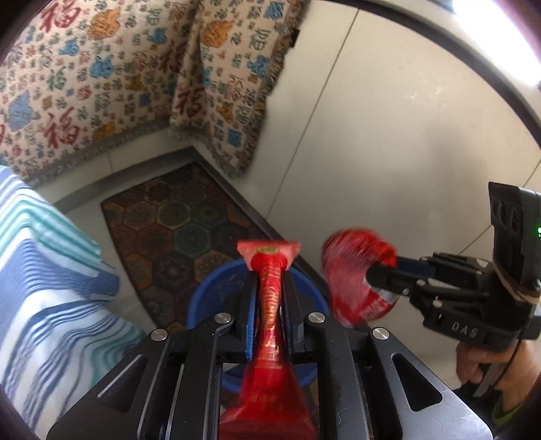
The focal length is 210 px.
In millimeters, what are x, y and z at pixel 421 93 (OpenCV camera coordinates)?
(252, -213, 221)

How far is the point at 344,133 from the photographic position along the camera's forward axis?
0.364m

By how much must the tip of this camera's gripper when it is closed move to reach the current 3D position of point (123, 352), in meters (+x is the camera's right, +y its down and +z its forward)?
(-0.209, 0.151, 0.073)

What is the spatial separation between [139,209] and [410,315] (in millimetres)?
913

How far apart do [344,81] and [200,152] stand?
0.620 metres

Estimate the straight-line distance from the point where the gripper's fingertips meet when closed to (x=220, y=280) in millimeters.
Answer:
261

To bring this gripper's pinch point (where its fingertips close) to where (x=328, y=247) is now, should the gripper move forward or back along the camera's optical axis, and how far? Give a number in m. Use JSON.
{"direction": "forward", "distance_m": 0.065}

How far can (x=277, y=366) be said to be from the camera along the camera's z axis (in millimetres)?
66

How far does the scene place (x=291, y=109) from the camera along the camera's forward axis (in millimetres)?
419

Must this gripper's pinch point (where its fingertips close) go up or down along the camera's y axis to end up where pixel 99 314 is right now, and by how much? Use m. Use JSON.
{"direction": "down", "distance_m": 0.083}

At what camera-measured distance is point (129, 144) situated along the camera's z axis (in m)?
0.558

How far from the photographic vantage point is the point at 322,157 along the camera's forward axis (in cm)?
42.6

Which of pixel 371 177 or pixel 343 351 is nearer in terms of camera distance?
pixel 343 351

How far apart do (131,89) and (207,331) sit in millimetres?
664

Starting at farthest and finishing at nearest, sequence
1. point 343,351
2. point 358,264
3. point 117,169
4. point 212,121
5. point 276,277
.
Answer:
point 117,169 → point 212,121 → point 358,264 → point 276,277 → point 343,351

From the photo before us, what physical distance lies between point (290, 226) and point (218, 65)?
48.8cm

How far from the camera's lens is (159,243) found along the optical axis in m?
0.610

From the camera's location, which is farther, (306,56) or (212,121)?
(212,121)

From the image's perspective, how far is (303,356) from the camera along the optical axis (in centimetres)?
6.5

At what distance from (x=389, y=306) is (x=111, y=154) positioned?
2.632ft

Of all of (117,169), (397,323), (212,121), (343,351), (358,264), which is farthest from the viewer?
(117,169)

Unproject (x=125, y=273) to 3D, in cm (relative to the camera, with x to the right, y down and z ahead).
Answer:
(-43.0, 15.0, 51.1)

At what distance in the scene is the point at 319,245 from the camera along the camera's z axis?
54.4 cm

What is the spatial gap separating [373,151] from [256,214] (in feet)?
1.459

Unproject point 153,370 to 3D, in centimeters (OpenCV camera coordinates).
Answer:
(-3.7, 4.7, 4.7)

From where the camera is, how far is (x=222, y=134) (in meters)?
0.542

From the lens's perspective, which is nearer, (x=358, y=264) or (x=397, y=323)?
(x=358, y=264)
